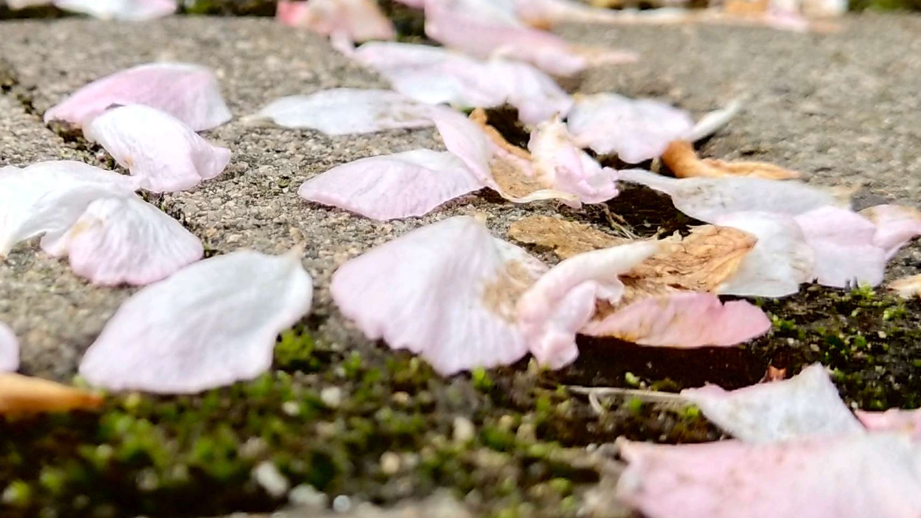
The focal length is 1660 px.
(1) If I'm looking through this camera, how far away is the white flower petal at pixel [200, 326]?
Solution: 3.5 in
